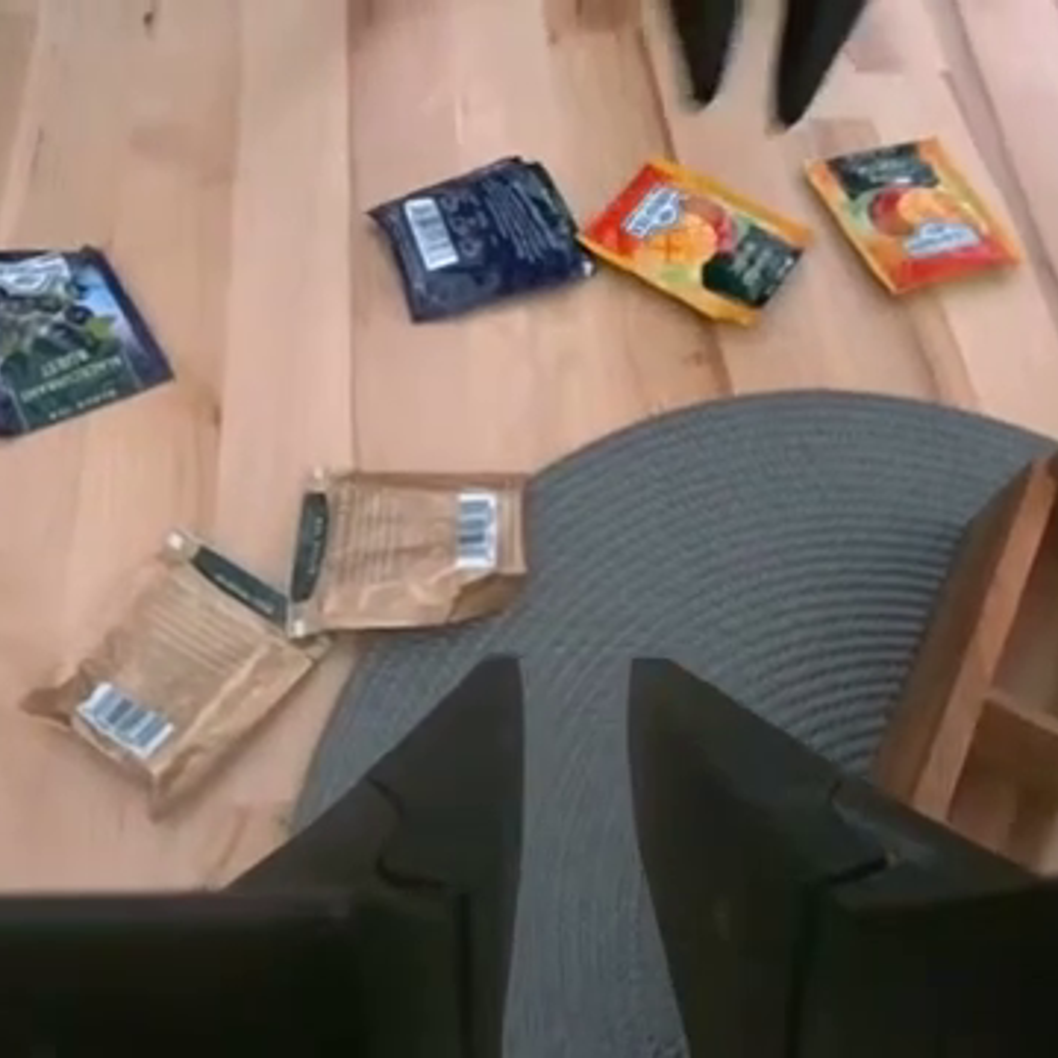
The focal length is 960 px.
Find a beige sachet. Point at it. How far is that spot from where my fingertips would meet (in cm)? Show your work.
Where the fingertips would meet: at (588, 699), depth ≈ 10.9 cm
Beige sachet: at (192, 671), depth ≈ 28.4 cm
Forward = object depth - fingertip depth = 28.4 - 10.9 = 17.5 cm
Right of the fingertips ≈ -10.1 cm
Down from the fingertips ≈ 2.2 cm
Straight-line distance = sqrt(forward^2 + right^2 + down^2) = sqrt(17.5^2 + (-10.1)^2 + 2.2^2) = 20.3 cm
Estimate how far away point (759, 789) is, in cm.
7.4
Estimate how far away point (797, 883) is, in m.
0.066
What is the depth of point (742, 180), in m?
0.400
